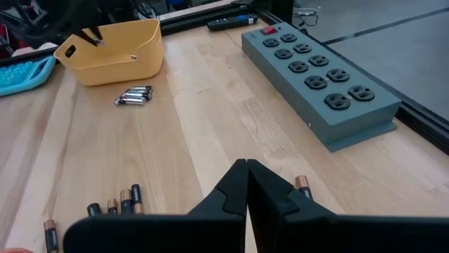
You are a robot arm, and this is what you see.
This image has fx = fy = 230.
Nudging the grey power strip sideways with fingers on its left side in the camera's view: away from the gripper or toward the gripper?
Away from the gripper.
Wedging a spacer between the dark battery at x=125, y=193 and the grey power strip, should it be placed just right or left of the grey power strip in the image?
Left.
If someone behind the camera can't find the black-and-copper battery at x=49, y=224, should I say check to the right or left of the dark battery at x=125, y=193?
Left.
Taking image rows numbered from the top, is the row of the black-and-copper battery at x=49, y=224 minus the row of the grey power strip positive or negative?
Positive.
